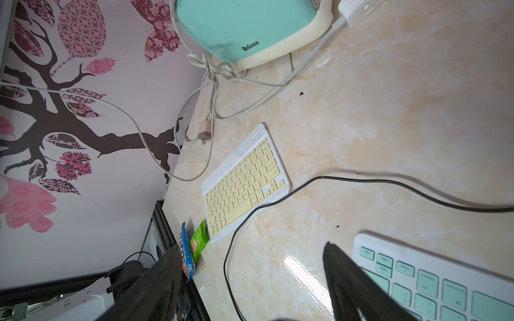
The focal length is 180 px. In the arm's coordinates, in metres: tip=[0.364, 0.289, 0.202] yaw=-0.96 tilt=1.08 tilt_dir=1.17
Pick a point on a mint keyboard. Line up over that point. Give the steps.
Mint keyboard: pixel (443, 291)
Where the gripper would land: (358, 243)
Error right in the picture ≈ 0.063 m
Error up in the picture ≈ -0.034 m
Picture right, in the arm's axes = (cos(yaw), sin(yaw)) = (cos(-0.96), sin(-0.96)) = (0.574, -0.819)
Picture up, in the arm's axes = (-sin(yaw), cos(yaw)) = (0.819, 0.574)
Move = error right * picture right + error up * picture up = 0.063 * (0.574, -0.819) + (-0.034) * (0.819, 0.574) = (0.008, -0.071) m
Target = tip + move = (0.364, 0.289) + (0.008, -0.071) = (0.372, 0.218) m
Length of the move = sqrt(0.008^2 + (-0.071)^2) = 0.071 m
Lined up before moving (within 0.02 m)? 0.071 >= 0.02, so no
